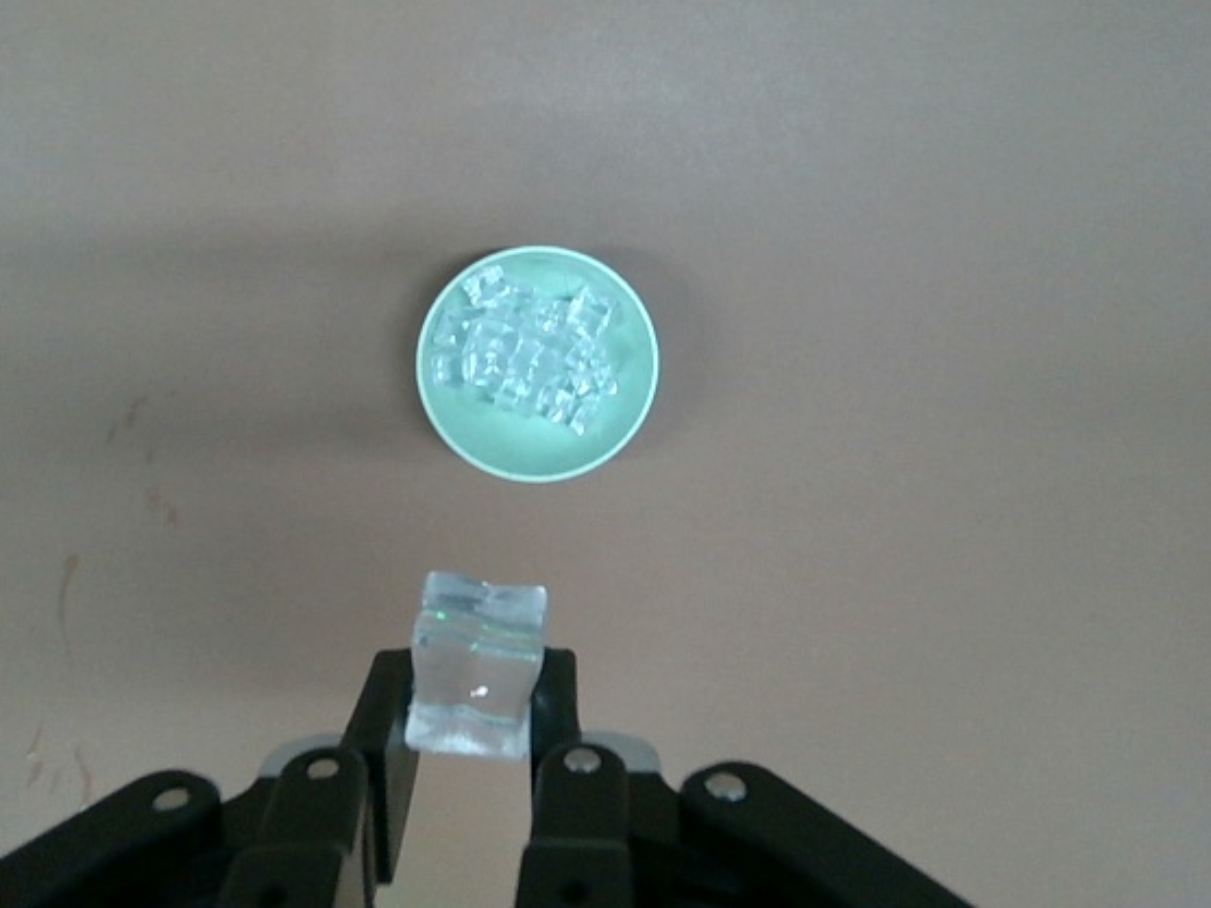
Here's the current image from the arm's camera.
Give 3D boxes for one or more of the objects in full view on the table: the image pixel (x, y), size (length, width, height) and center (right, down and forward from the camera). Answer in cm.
- mint green bowl: [510, 447]; [13.6, 13.5, 3.9]; [-4.0, -5.5, 49.6] cm

